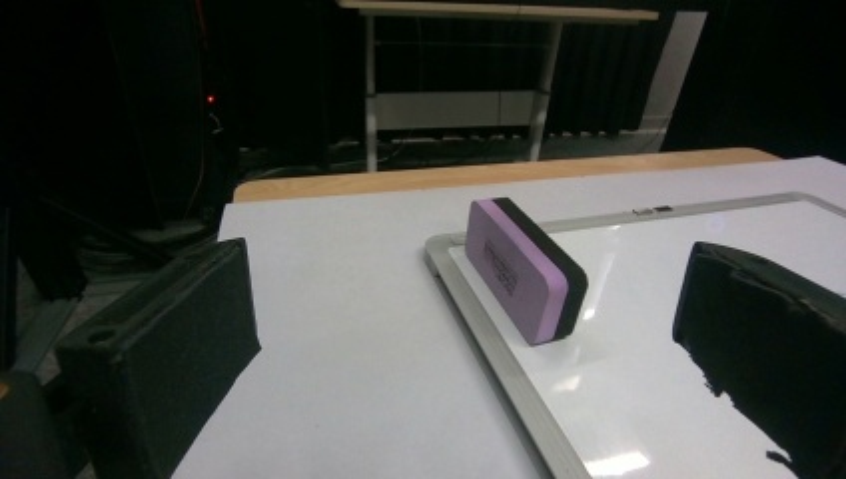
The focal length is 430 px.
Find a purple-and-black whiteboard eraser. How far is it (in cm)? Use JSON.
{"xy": [535, 280], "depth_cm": 25.2}
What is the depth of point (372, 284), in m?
0.324
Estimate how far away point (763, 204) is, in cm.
45.2
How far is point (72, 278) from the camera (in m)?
1.208
